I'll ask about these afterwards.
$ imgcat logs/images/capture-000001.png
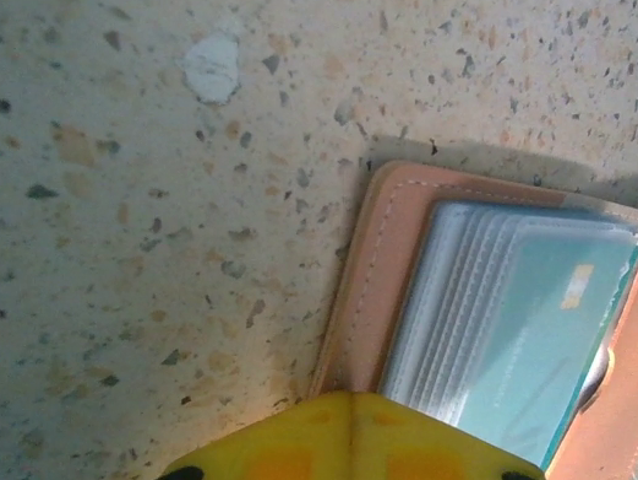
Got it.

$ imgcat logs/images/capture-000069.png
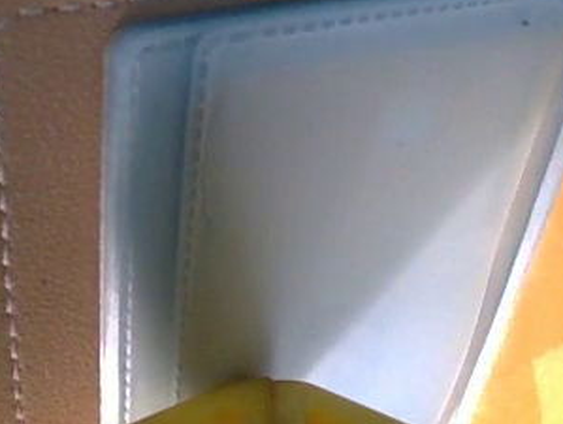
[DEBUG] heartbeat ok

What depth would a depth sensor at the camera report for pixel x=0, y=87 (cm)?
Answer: 6.0
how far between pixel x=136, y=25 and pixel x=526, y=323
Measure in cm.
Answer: 8.9
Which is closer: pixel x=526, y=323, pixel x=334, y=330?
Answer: pixel x=334, y=330
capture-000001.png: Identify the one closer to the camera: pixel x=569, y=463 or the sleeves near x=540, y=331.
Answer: sleeves near x=540, y=331
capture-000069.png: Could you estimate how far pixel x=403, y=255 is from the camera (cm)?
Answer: 10.1
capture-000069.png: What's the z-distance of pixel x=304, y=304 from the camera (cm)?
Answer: 9.3
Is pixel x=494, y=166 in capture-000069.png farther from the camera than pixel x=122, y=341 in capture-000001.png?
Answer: yes
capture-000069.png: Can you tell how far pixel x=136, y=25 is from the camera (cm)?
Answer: 6.2
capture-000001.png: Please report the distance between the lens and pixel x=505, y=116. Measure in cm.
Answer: 9.4
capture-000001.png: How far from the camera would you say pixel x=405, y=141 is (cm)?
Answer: 8.1
